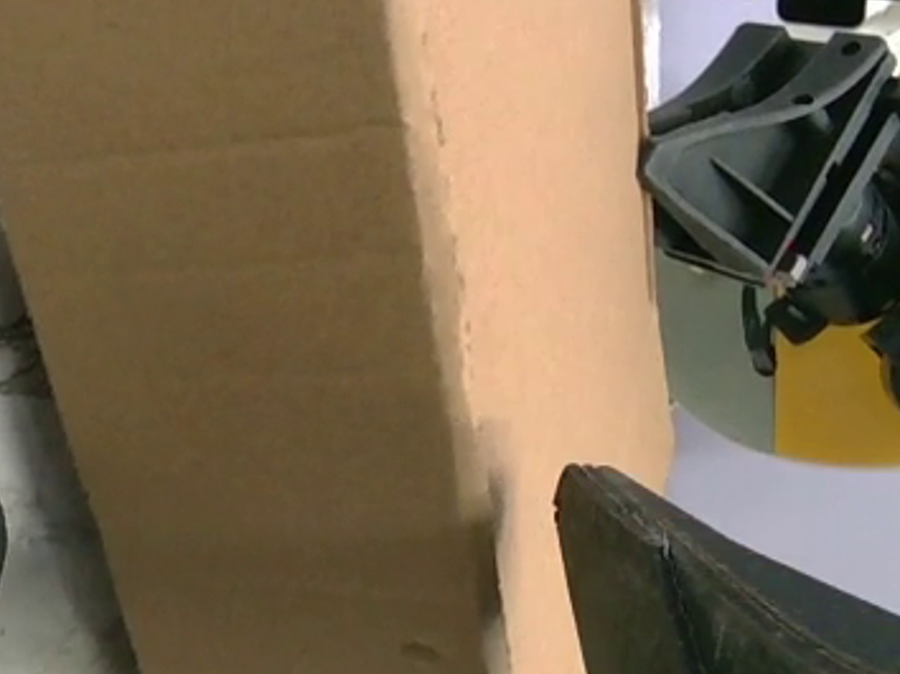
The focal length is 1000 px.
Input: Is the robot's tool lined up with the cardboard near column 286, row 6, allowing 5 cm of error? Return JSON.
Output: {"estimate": false}
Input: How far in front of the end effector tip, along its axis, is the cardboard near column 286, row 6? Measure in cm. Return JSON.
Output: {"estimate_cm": 1.9}
